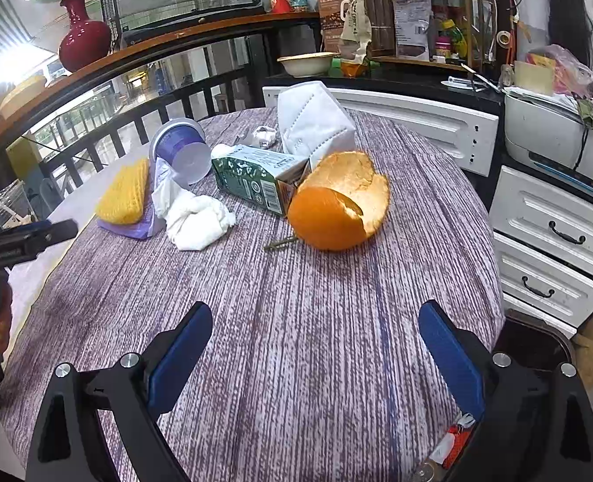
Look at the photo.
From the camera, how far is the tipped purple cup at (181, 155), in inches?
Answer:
Somewhere near 12.1 in.
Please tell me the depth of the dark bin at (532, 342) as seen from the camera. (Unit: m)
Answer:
About 0.264 m from the camera.
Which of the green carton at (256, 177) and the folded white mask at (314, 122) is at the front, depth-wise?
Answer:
the green carton
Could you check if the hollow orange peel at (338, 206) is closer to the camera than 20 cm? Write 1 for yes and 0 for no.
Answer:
1
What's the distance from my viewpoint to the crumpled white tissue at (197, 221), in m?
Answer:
The crumpled white tissue at (197, 221) sits about 0.250 m away.
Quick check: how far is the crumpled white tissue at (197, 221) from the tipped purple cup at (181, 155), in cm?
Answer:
My estimate is 11.6 cm.
